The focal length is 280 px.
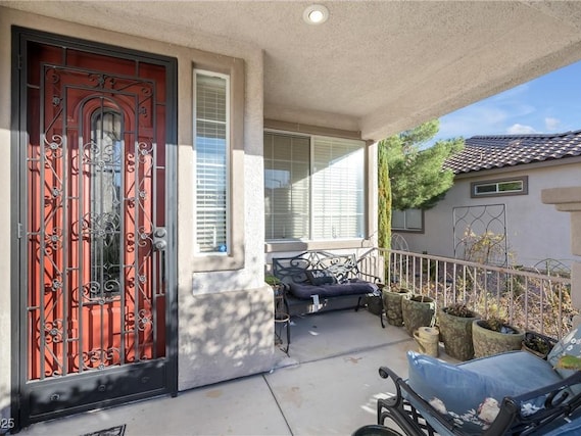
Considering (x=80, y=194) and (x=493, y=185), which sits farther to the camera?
(x=493, y=185)

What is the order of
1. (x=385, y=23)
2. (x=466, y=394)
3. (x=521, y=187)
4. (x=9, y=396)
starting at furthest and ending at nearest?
1. (x=521, y=187)
2. (x=385, y=23)
3. (x=9, y=396)
4. (x=466, y=394)

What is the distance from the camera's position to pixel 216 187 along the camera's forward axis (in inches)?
94.7

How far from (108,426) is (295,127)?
3.85 m

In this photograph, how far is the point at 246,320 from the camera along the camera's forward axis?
2370mm

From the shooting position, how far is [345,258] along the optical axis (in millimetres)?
4320

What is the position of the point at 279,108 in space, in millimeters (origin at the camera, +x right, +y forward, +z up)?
(-168, 3992, 1583)

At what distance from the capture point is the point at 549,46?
2235 millimetres

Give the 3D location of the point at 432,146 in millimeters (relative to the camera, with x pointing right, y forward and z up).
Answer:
(3527, 6960, 1779)

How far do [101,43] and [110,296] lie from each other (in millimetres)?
1920

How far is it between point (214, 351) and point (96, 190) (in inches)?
62.6

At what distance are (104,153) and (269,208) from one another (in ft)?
7.54

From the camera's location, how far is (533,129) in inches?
499

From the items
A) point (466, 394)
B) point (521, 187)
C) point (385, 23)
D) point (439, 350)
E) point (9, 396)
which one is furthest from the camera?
point (521, 187)

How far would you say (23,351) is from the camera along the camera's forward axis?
1.83m

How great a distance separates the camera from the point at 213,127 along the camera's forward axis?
2390 mm

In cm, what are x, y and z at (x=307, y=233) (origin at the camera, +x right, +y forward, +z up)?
(26, 427, -24)

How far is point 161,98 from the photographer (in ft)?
7.29

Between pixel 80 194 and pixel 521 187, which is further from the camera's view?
pixel 521 187

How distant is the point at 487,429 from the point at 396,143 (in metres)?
6.75

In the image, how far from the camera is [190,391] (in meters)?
2.21

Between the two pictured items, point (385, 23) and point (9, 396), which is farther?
point (385, 23)

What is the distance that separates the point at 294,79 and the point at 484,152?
311 inches
